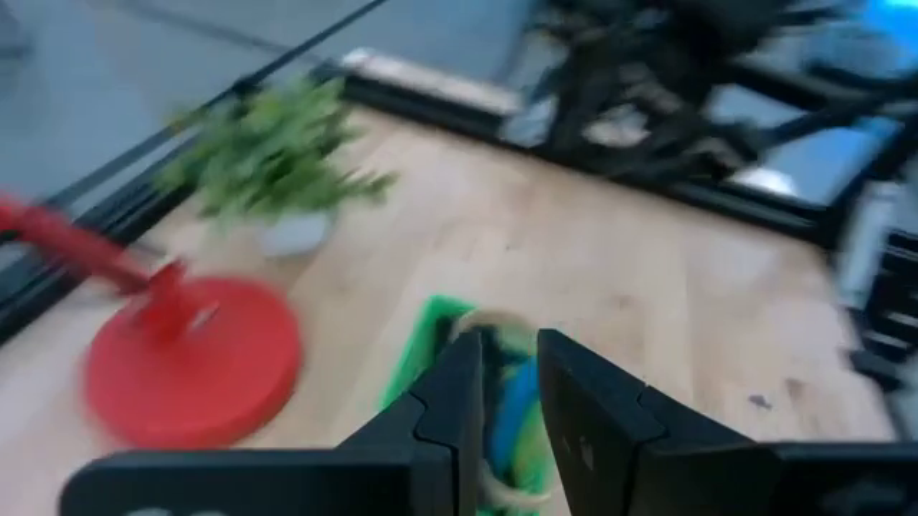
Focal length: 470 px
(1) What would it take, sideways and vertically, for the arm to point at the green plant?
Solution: 16cm left and 0cm up
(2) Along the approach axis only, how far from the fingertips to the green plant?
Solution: about 25cm
